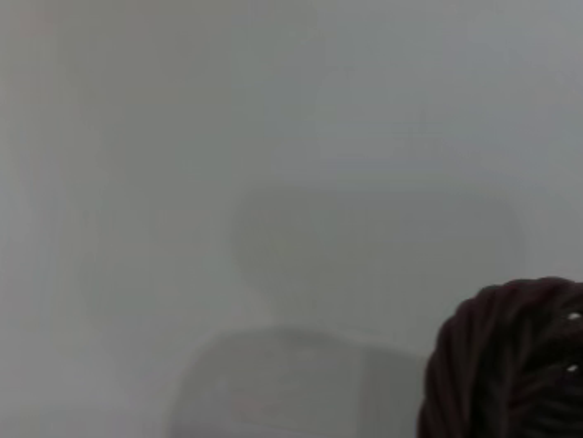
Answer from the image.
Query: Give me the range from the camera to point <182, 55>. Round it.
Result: 33 centimetres
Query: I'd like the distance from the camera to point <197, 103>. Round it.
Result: 32 centimetres
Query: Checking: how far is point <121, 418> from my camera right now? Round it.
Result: 25 centimetres
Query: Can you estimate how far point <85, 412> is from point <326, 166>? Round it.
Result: 11 centimetres
